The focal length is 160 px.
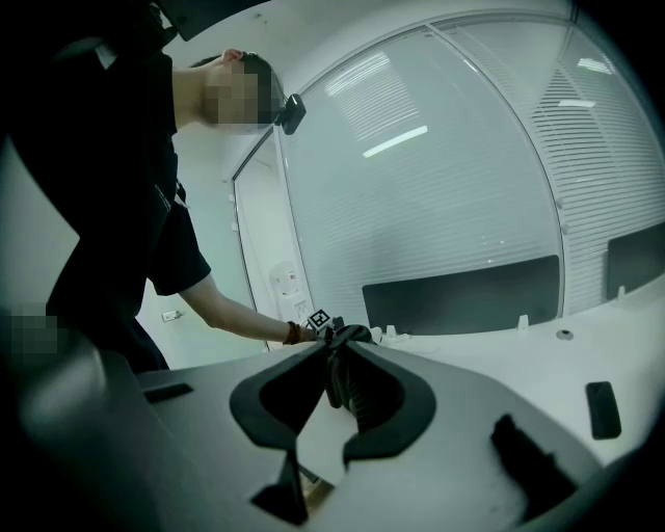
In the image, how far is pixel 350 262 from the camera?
751 mm

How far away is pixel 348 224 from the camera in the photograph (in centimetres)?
72.8

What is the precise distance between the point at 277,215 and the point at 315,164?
4.265 ft

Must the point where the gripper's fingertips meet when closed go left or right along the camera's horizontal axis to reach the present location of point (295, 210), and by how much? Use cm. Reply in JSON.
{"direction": "left", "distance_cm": 22.8}

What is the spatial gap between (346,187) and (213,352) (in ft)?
6.094

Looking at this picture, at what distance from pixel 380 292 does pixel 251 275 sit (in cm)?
153.4

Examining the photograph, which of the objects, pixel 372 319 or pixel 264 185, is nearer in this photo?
pixel 372 319

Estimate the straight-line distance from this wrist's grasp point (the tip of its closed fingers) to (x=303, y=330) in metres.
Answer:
0.420

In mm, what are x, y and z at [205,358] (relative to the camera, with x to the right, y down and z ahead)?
(-1273, 932, 1156)

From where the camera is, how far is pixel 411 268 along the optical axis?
1.924ft

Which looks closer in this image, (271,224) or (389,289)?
(389,289)

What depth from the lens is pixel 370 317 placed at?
69.2 centimetres

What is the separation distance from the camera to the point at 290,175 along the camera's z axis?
2.993 ft

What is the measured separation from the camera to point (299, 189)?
2.889 feet

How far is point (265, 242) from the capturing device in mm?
1922

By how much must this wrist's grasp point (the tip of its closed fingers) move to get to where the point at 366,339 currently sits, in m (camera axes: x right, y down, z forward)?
(0.078, 0.109, 0.214)

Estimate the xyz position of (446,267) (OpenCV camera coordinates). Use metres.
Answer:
(0.414, 0.009, 0.506)

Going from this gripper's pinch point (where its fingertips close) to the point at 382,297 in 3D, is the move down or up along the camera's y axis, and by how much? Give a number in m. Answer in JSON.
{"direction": "down", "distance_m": 0.086}

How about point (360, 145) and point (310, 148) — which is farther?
point (310, 148)

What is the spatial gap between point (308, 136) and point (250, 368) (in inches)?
43.71

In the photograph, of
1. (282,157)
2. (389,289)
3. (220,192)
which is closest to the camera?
(389,289)

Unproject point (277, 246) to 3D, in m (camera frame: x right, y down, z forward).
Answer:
(-0.738, -0.242, 2.001)

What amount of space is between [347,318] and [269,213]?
5.582 ft

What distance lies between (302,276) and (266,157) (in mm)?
1778

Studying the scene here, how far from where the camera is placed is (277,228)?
77.01 inches

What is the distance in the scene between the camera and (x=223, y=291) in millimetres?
1395

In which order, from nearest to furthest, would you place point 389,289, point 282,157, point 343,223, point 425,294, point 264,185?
point 425,294
point 389,289
point 343,223
point 282,157
point 264,185
